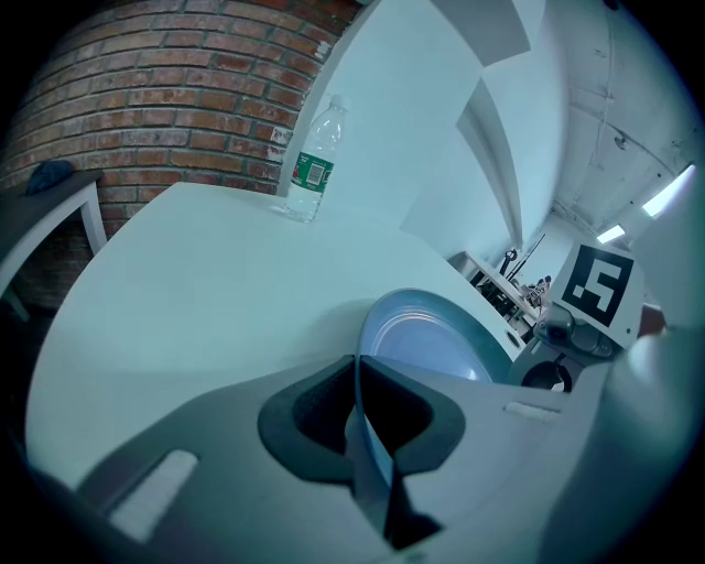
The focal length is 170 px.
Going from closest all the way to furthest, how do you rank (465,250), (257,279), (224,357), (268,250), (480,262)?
1. (224,357)
2. (257,279)
3. (268,250)
4. (480,262)
5. (465,250)

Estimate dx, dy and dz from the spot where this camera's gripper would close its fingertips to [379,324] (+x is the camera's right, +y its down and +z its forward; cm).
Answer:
(1.5, -0.9, 4.5)

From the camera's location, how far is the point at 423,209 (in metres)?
0.893

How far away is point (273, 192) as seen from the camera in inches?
19.70

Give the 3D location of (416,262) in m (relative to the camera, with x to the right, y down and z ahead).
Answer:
(0.155, -0.038, 0.401)

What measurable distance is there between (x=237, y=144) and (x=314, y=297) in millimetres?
543

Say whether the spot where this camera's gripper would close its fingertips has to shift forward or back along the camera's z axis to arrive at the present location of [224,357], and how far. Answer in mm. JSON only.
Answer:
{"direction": "back", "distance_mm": 20}

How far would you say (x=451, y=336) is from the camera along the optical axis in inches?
8.27

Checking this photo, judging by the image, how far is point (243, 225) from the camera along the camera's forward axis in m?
0.213

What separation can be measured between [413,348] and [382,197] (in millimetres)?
468

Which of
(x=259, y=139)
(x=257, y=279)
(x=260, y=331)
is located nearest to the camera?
(x=260, y=331)

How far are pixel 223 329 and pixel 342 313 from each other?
110 millimetres

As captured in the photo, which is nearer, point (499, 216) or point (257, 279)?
point (257, 279)

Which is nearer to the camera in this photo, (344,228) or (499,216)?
(344,228)

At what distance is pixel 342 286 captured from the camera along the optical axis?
0.205 metres

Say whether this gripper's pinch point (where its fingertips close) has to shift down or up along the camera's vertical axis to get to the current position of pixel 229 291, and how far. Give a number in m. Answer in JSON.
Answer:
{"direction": "up", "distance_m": 0.041}

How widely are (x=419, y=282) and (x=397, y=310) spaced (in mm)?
157

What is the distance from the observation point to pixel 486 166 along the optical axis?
33.06 inches

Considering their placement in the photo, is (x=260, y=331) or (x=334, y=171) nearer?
(x=260, y=331)

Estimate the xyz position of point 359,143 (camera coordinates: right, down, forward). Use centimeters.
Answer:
(1.2, -33.8, 35.2)

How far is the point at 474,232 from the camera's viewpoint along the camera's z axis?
1.360 meters

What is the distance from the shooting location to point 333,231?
323 mm

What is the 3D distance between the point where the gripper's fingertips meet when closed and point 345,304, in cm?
8.0

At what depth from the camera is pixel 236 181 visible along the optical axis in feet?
1.370

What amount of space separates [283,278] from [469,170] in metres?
1.222

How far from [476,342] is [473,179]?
1176mm

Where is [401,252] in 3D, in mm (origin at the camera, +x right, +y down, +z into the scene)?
(117, -63, 406)
